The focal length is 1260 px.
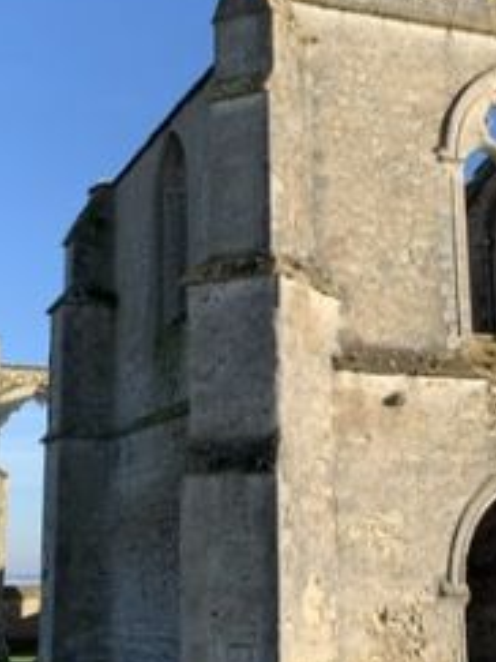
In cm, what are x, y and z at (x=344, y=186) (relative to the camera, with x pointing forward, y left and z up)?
(1585, -123, 183)

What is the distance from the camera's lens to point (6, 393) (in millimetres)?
34136

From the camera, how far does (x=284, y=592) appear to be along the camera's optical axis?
13.3 metres

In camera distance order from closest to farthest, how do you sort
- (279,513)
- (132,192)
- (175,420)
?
(279,513) < (175,420) < (132,192)

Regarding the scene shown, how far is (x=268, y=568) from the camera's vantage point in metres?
13.3

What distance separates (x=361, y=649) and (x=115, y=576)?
661 centimetres

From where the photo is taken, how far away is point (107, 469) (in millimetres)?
21131

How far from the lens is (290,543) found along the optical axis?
13515 mm

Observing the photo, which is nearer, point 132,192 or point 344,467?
point 344,467

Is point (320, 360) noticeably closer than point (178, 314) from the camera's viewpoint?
Yes

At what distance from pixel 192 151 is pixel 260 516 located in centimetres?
705

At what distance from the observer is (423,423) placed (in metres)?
15.4

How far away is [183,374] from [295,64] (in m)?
4.75

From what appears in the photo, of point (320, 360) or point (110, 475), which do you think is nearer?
point (320, 360)

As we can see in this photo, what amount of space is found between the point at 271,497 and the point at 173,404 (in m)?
4.93

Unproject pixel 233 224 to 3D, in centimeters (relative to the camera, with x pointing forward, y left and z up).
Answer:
(1467, 17, 125)

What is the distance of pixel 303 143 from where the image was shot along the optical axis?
15561mm

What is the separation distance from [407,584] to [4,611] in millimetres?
24718

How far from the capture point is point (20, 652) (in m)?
37.4

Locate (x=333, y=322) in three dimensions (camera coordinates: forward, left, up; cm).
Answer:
(1520, -104, 11)

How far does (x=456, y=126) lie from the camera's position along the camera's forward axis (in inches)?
652

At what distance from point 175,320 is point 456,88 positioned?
208 inches

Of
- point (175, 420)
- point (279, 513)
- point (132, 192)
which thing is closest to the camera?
point (279, 513)
